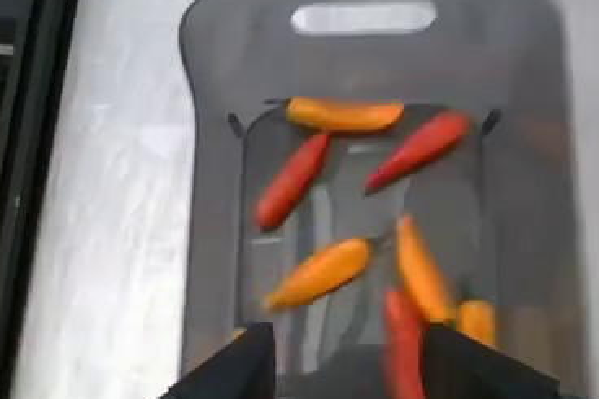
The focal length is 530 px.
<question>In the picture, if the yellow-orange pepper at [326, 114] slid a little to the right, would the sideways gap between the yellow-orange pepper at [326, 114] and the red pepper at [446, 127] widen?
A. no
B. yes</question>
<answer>A</answer>
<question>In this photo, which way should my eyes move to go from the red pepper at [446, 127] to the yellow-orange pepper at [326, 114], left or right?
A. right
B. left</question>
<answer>B</answer>
